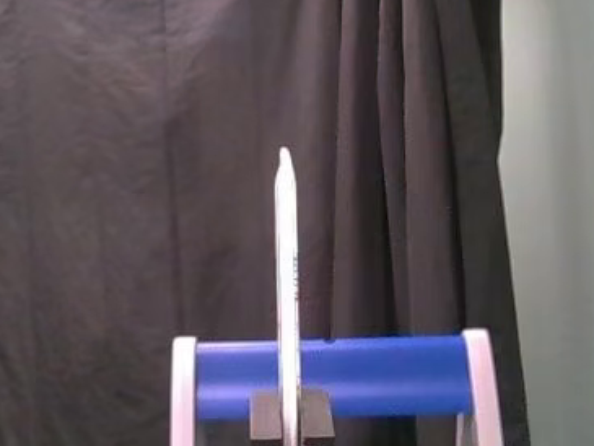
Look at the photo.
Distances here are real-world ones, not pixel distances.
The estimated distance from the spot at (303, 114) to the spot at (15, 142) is 0.68 m.
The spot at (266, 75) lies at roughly 1.29 m from the camera.
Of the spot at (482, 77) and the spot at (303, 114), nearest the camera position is the spot at (482, 77).
